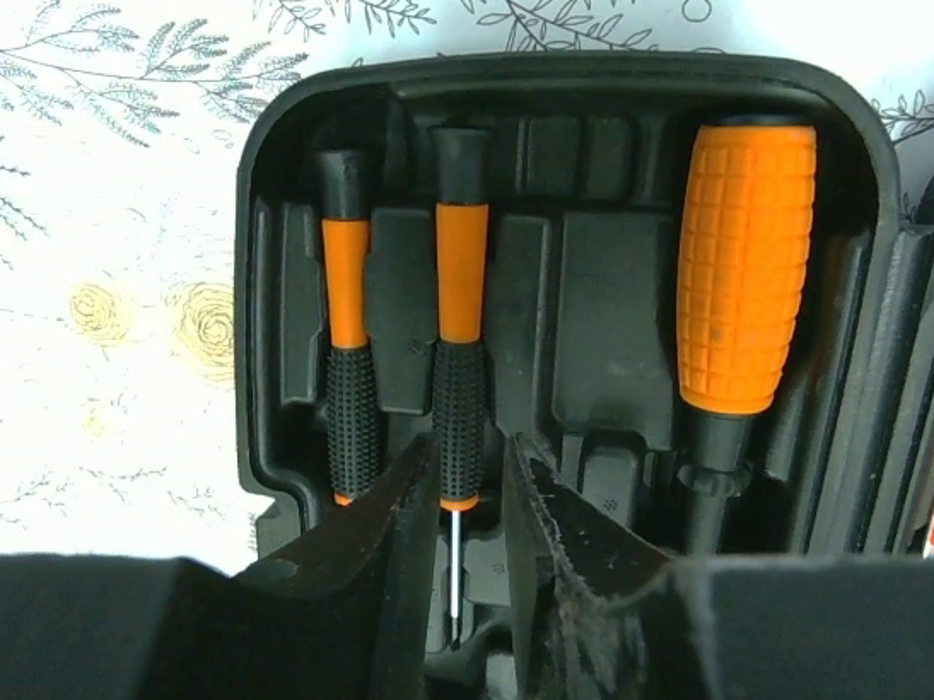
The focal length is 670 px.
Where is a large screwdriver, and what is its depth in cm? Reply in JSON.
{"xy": [747, 226], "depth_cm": 13.7}
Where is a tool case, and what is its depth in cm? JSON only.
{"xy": [905, 297], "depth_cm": 13.8}
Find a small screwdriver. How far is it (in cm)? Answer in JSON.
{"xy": [344, 169], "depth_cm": 15.5}
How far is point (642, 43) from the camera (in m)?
0.159
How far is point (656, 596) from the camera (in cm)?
4.0
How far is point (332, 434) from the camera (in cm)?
17.7
